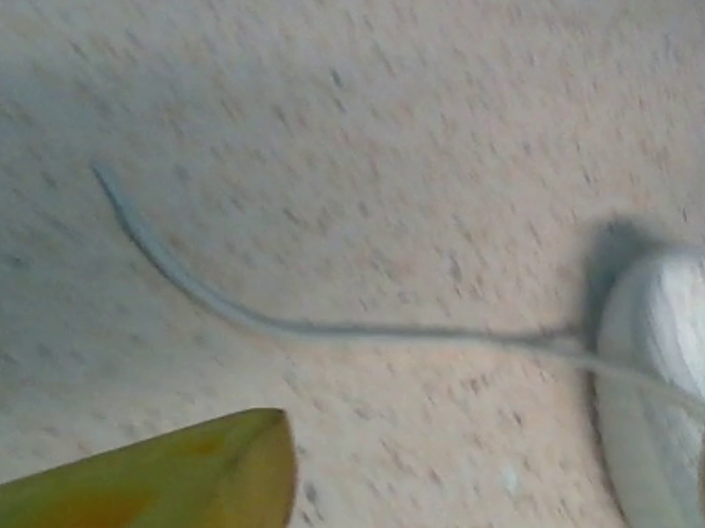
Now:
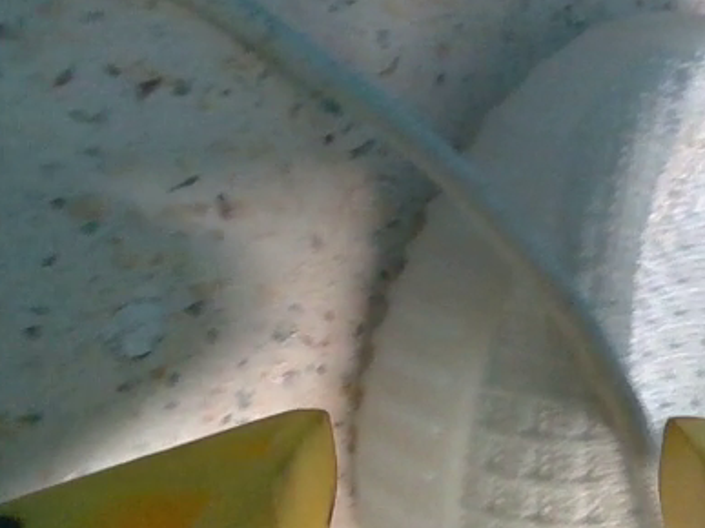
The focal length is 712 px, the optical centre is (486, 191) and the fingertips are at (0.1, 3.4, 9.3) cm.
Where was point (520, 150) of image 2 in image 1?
[614, 339]
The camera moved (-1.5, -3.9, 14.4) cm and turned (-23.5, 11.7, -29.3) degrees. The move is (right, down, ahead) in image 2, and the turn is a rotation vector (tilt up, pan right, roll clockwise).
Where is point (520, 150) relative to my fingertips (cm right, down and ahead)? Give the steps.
In image 1: (614, 339)
Lens distortion: small
Corrected for the turn = (614, 339) rotated by (23.5, -11.7, 29.3) degrees = (458, 61)
Shift in y = 61 - 150 = -89 px
Pixels from centre = 61 - 191 = -130 px
Depth = (focal length * move down - pixels from centre * move ahead) / shift = (712 * (-3.9) - (-130) * 14.4) / (-89) = (-2776.8 - (-1872)) / (-89) = -904.8 / (-89) = 10.2 cm
Right of the camera = (x - centre x) * depth / focal length = (520 - 486) * 10.2 / 712 = 0.5 cm
Down from the camera = (y - centre y) * depth / focal length = (150 - 191) * 10.2 / 712 = -0.6 cm
Offset = (right, down, depth) - fingertips = (0.5, -0.6, 10.2) - (0.1, 3.4, 9.3) = (0.4, -4.0, 0.9) cm
Between the fingers? no
